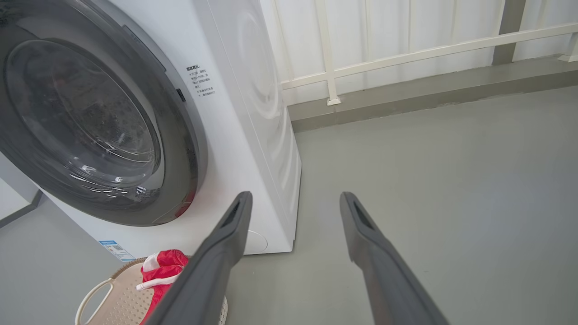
- the white railing at pixel (407, 58) depth: 1.105 m
- farther of point (403, 147) and point (485, 37): point (485, 37)
- Euclidean distance the white railing at pixel (407, 58) to point (426, 38): 0.129 m
- depth order point (124, 167) vs point (496, 55) - farther: point (496, 55)
- point (392, 183) to point (485, 37) dist: 0.982 m
- point (426, 38) depth (from camera): 1.080 m
